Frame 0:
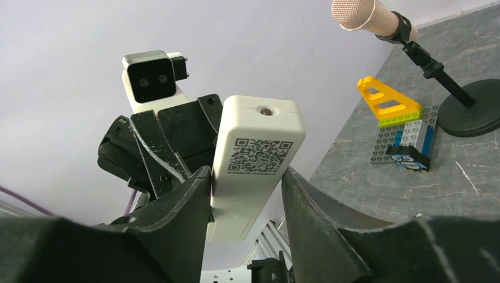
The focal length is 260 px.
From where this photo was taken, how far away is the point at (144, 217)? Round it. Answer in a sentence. The point at (144, 217) has a depth from the camera of 8 centimeters.
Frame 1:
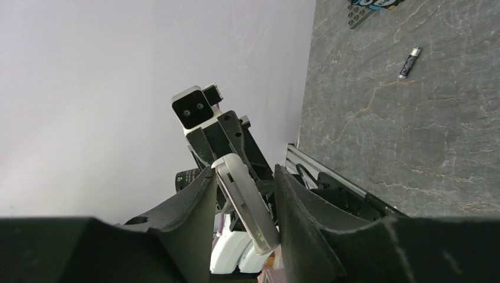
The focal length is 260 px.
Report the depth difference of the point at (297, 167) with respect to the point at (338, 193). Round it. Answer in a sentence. Compared with the point at (338, 193), the point at (297, 167) is farther from the lens by 22 centimeters.
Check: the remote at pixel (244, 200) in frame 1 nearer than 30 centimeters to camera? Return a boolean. true
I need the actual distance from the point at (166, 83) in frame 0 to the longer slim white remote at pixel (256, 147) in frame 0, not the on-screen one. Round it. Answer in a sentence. distance from the point at (166, 83) in frame 0 to the longer slim white remote at pixel (256, 147) in frame 0 is roughly 17 centimeters
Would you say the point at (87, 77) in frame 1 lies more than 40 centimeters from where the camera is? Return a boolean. true
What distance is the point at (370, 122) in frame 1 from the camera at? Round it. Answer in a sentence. Along the camera's viewing axis, the point at (370, 122) in frame 1 is 43 centimeters out.
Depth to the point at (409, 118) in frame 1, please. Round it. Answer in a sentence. The depth of the point at (409, 118) in frame 1 is 35 centimeters.
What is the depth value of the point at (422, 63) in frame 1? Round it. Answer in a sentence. Measured from the camera, the point at (422, 63) in frame 1 is 34 centimeters away.
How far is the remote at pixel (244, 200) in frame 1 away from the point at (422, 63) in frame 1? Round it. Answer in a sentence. The direct distance between the remote at pixel (244, 200) in frame 1 and the point at (422, 63) in frame 1 works out to 34 centimeters.
